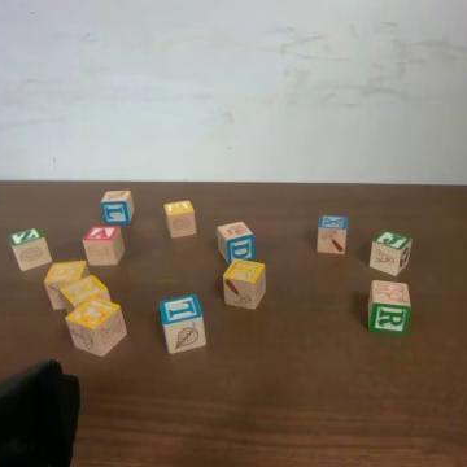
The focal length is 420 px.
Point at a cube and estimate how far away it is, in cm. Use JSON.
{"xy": [96, 324], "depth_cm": 31.7}
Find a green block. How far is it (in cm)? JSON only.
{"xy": [389, 317], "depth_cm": 33.9}
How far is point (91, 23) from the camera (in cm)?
53.2
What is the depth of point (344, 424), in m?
0.274
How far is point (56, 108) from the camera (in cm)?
58.8
